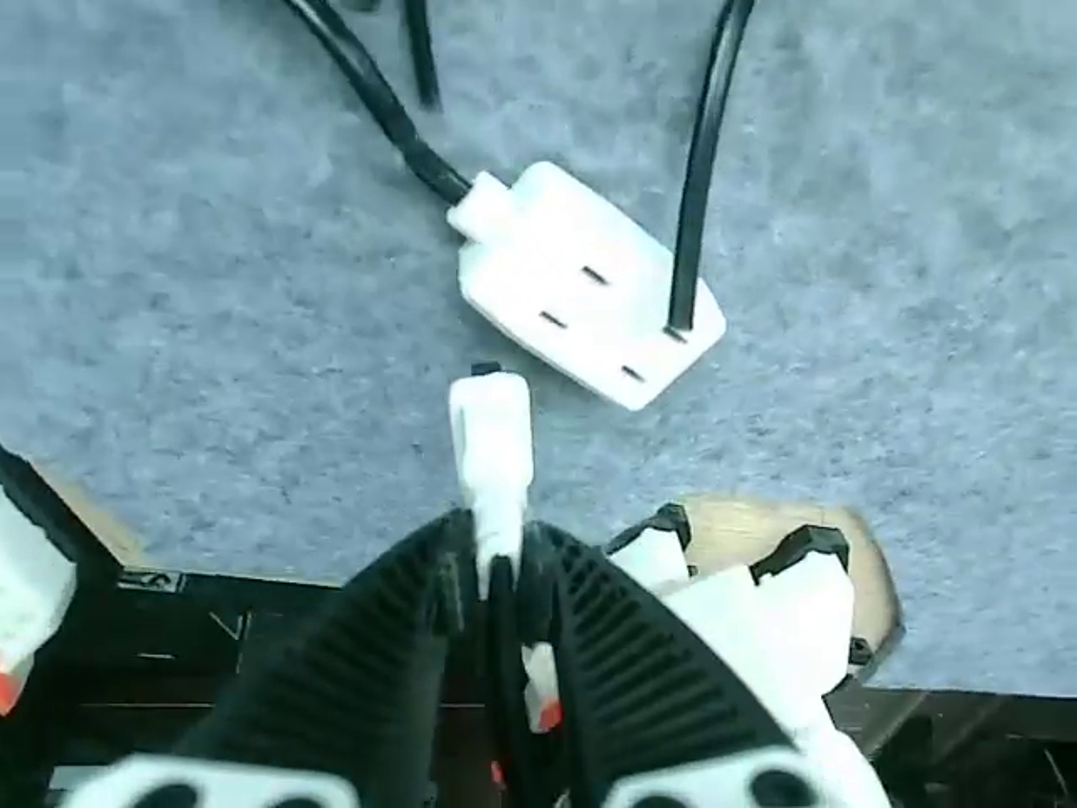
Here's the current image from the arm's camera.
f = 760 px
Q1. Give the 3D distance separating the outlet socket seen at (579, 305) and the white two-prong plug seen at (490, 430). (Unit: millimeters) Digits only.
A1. 30

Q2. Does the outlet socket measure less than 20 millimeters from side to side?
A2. No.

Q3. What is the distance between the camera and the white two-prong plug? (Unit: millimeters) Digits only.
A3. 138

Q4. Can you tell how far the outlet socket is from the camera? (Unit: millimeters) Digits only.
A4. 146

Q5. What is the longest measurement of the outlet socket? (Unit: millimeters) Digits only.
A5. 55

